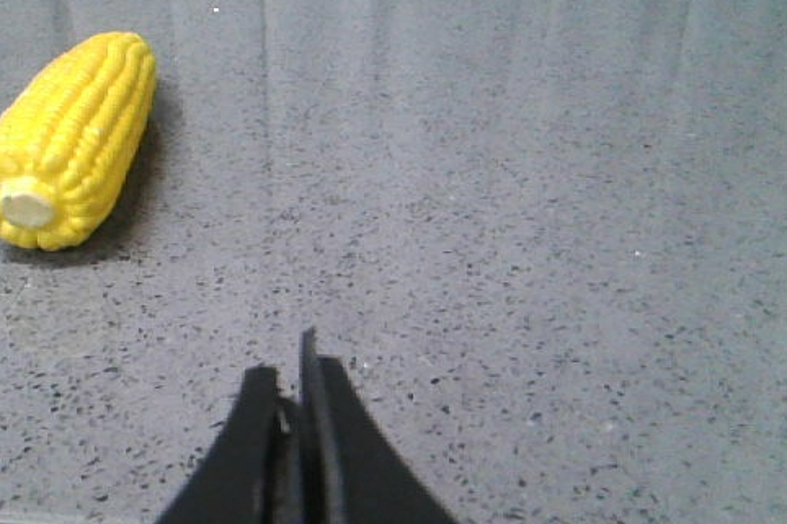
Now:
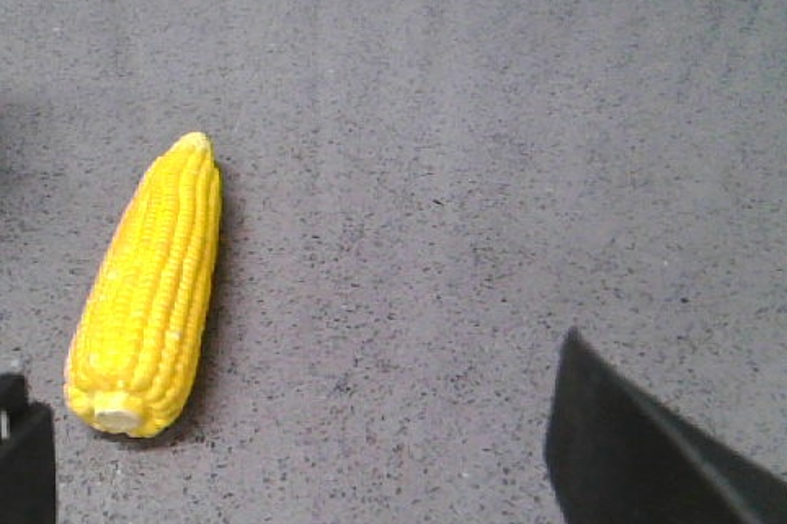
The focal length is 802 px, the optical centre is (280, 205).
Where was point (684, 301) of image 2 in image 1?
[647, 146]
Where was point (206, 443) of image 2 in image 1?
[132, 260]
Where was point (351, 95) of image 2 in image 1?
[295, 35]
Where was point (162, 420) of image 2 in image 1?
[79, 219]
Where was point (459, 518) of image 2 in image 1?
[419, 301]
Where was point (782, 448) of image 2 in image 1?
[771, 238]
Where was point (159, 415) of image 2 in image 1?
[75, 211]
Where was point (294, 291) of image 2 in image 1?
[235, 155]
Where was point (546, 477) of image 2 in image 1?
[514, 268]
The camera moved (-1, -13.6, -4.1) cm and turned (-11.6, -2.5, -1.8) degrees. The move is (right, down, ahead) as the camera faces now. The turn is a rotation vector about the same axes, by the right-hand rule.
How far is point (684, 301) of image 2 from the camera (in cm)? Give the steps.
Match in image 1: (647, 146)
Lens distortion: small
Corrected for the turn = (647, 146) rotated by (11.6, 2.5, 1.8) degrees = (709, -12)
Disparity in y = -12 - 301 = -313 px
Pixels from centre = -12 - 205 = -217 px
Depth = (focal length · move down - pixels from centre · move ahead) / disparity = (802 · (-13.6) - (-217) · (-4.1)) / (-313) = (-10907.2 - 889.7) / (-313) = -11796.9 / (-313) = 37.7 cm
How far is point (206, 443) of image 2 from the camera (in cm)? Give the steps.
Match in image 1: (132, 260)
Lens distortion: small
Corrected for the turn = (132, 260) rotated by (11.6, 2.5, 1.8) degrees = (168, 93)
Disparity in y = 93 - 443 = -350 px
Pixels from centre = 93 - 205 = -112 px
Depth = (focal length · move down - pixels from centre · move ahead) / disparity = (802 · (-13.6) - (-112) · (-4.1)) / (-350) = (-10907.2 - 459.2) / (-350) = -11366.4 / (-350) = 32.5 cm
